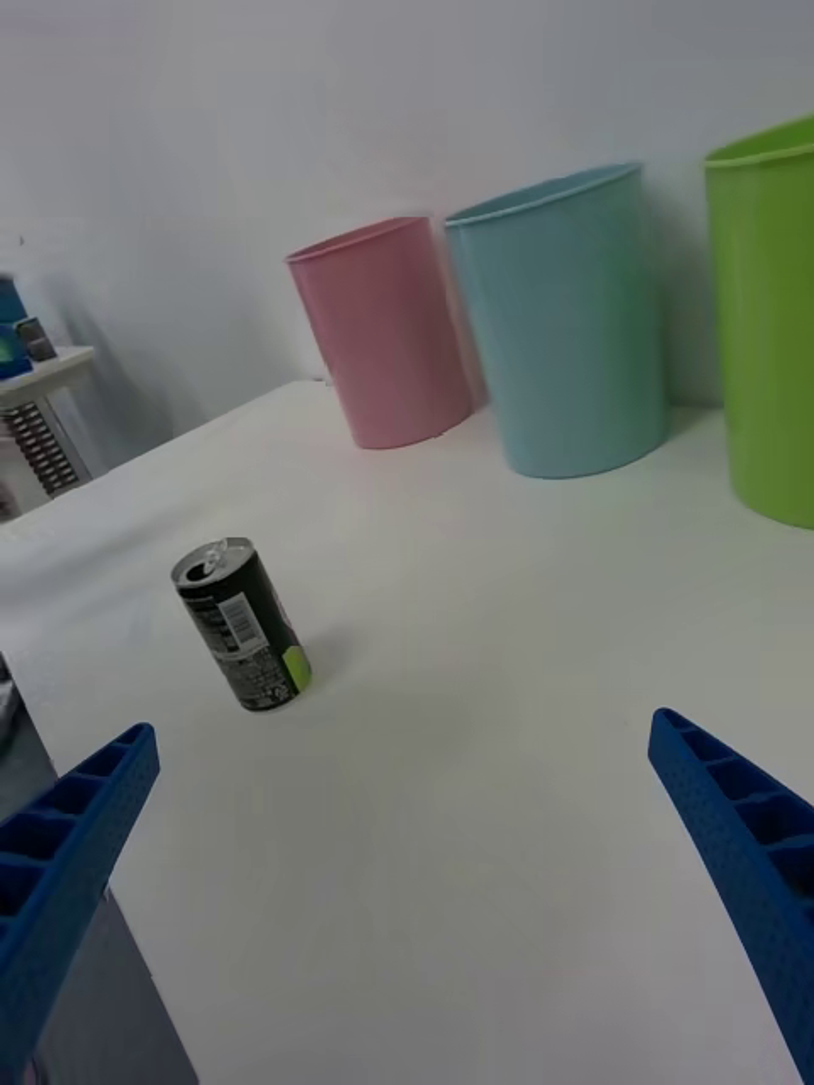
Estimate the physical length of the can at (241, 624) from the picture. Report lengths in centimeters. close to 11.2 cm
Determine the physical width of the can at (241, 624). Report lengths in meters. 0.050 m wide.
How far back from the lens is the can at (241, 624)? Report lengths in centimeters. The depth is 39.2 cm.
